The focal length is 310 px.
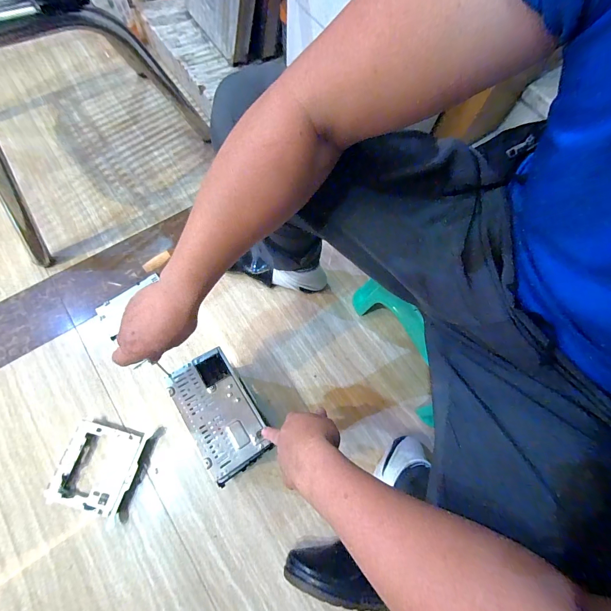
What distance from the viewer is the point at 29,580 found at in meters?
0.560

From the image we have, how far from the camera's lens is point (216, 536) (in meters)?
0.592

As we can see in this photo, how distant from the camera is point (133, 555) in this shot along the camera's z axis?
22.85 inches

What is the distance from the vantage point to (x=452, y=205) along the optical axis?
0.369 metres

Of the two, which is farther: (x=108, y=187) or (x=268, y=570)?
(x=108, y=187)

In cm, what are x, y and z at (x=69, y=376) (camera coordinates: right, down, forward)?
(-51.6, 15.6, 67.6)

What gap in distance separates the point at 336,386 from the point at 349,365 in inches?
2.26

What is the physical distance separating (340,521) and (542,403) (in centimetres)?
25.2

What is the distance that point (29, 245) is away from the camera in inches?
26.86

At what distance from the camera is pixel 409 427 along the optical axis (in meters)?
0.664

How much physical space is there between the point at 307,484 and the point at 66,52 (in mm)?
1366

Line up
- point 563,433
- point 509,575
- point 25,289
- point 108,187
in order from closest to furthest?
point 509,575 → point 563,433 → point 25,289 → point 108,187

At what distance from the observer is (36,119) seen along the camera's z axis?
0.897m

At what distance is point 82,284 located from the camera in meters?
0.739

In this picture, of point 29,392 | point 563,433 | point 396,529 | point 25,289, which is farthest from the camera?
point 25,289

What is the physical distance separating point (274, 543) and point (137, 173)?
95.8 cm

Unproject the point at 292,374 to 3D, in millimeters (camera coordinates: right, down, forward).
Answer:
(-28, 155, 698)

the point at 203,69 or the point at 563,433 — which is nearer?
the point at 563,433

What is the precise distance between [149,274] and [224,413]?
1.468 feet

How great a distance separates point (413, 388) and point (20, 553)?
0.818 m

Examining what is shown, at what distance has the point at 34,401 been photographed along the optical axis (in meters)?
0.652

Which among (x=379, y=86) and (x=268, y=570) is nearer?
(x=379, y=86)

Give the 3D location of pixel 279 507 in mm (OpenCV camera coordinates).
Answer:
(-52, 400, 613)
